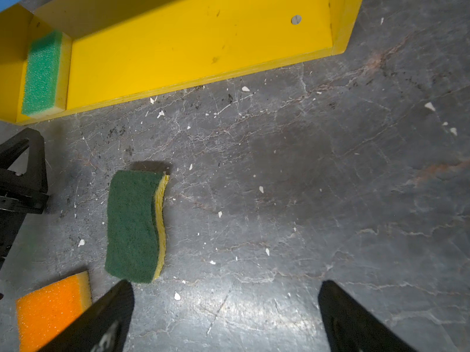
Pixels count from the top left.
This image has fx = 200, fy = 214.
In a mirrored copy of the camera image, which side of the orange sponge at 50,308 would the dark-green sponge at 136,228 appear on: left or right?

left

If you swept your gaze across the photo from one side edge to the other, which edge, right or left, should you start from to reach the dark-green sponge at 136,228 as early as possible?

left

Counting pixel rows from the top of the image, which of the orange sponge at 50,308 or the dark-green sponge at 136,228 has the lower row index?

the dark-green sponge

